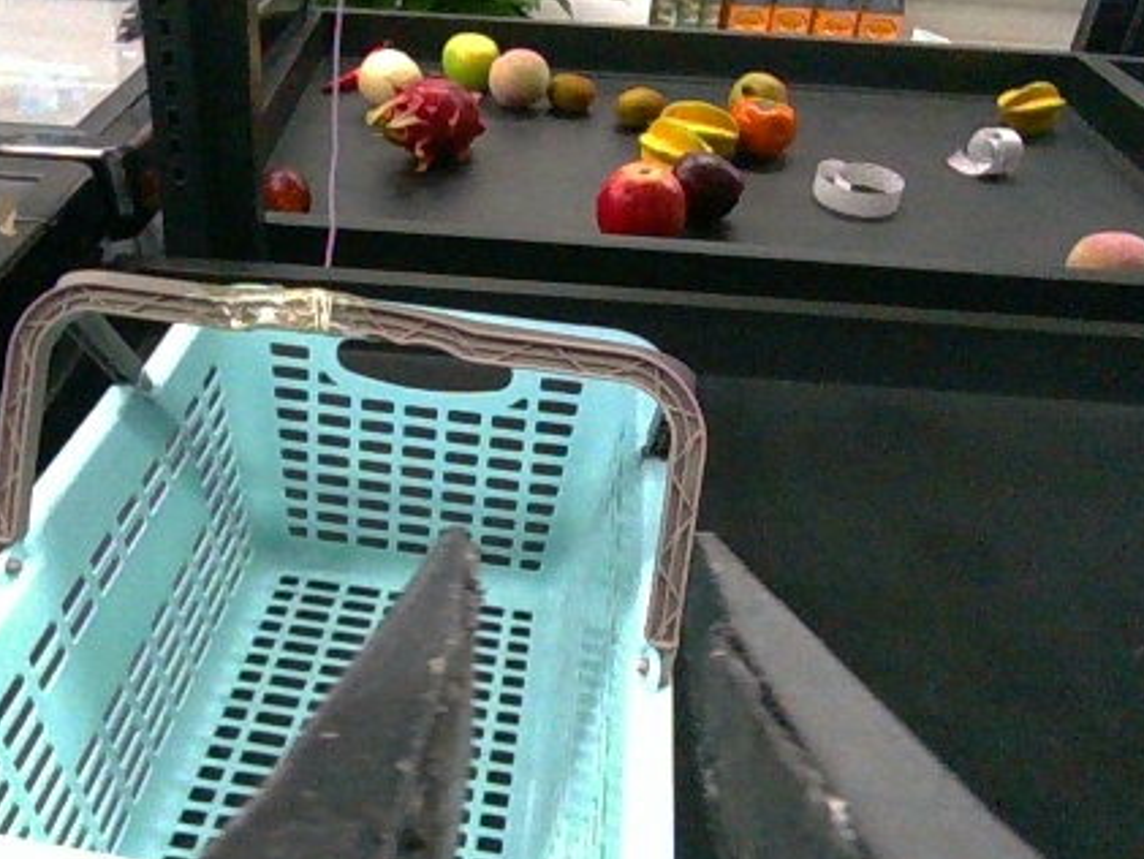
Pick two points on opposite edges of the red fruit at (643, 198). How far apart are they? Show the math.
Actual size: about 9.2 cm
Opposite edges: (599, 198), (686, 198)
Size in the image = 686 - 599 = 87 px
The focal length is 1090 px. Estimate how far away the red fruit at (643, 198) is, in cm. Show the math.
Depth = focal length * actual size / size in the image = 1090 * 9.2 / 87 = 115.3 cm
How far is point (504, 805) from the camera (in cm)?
59.1
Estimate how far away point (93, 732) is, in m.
0.51
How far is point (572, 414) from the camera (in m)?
0.67
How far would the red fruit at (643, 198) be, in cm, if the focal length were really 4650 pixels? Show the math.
Depth = focal length * actual size / size in the image = 4650 * 9.2 / 87 = 491.7 cm
